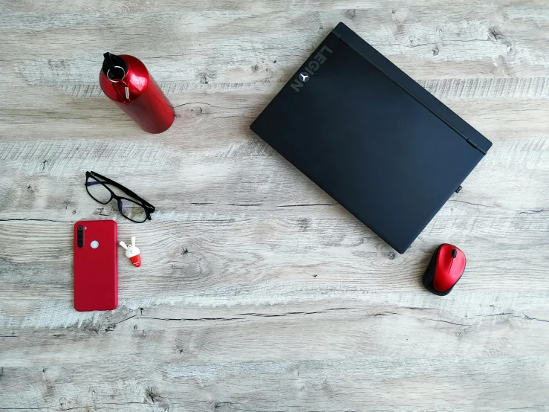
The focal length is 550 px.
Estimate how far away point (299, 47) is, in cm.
104.4
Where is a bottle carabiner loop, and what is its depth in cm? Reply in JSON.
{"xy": [123, 82], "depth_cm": 84.4}
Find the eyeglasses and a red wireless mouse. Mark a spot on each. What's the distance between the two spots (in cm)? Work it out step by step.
Eyeglasses: pixel (124, 203), depth ≈ 101.8 cm
Red wireless mouse: pixel (444, 269), depth ≈ 97.2 cm
Offset across the image ≈ 58.6 cm
Depth offset = 101.8 - 97.2 = 4.6 cm
Total distance = √(offset across the image² + depth offset²) = √(58.6² + 4.6²) = 58.8 cm
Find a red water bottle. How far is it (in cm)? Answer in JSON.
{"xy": [136, 92], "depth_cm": 86.6}
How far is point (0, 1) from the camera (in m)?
1.04
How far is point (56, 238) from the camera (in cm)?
101.5
